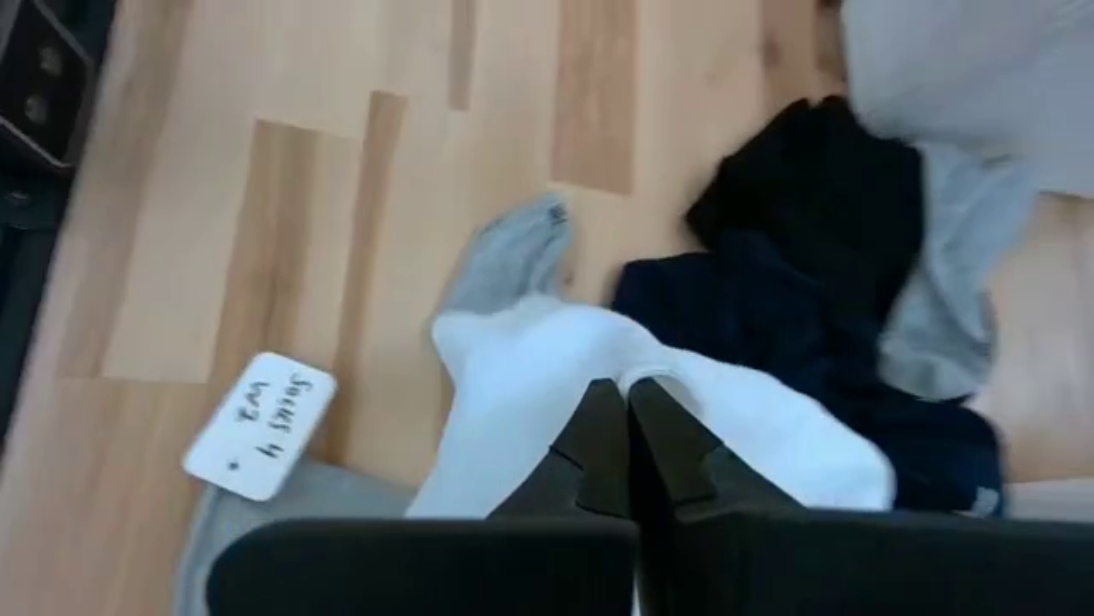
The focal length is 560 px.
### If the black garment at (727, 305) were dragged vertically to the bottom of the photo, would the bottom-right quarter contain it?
yes

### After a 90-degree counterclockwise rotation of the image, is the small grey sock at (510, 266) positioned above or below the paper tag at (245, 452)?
above

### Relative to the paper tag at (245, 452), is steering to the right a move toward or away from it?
away from

